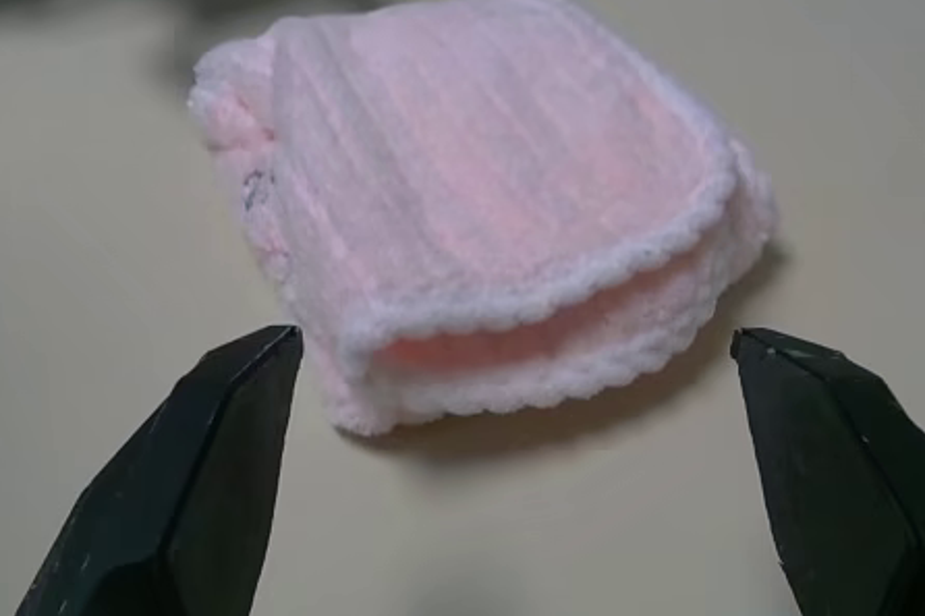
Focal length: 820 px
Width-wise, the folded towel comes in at 13.0 cm.
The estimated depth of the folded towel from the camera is 21.2 cm.
